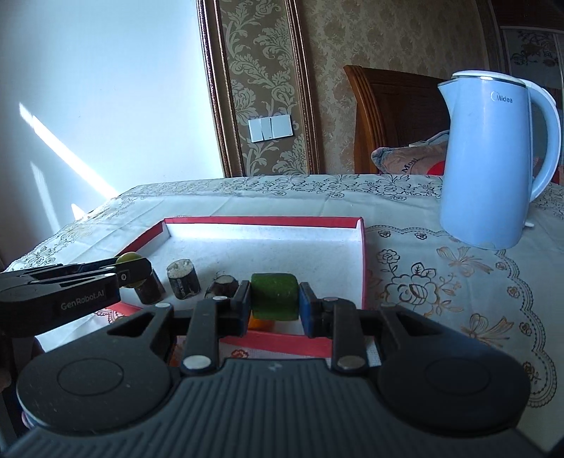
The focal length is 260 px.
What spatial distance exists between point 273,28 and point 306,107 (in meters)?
0.37

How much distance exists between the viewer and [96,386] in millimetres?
40

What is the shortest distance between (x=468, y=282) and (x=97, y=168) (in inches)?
44.87

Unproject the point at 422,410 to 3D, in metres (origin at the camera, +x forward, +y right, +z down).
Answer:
(0.037, 0.030, 0.038)

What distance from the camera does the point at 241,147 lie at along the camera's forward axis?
97.5 cm

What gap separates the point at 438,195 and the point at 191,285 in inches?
18.03

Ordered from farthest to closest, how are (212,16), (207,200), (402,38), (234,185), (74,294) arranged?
(402,38)
(212,16)
(234,185)
(207,200)
(74,294)

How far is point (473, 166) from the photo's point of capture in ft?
0.86

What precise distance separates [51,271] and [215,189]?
0.50 m

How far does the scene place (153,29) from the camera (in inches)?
28.54

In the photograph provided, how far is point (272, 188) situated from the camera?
0.59m

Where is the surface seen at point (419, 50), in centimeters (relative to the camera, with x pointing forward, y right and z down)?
(118.4, 90.7, -107.4)

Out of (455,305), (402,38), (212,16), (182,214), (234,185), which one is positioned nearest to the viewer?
(455,305)

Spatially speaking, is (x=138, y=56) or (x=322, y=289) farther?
(x=138, y=56)

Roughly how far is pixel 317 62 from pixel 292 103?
26.3 centimetres

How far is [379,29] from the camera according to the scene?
1047 mm

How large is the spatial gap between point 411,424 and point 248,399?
0.03 m

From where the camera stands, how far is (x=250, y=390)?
47mm

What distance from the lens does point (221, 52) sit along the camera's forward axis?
80.5cm

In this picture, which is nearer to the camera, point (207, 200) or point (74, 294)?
point (74, 294)

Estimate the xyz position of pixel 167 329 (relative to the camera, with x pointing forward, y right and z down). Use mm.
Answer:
(76, -35, 35)

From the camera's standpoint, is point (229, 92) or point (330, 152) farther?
point (330, 152)

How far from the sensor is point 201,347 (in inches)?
2.46
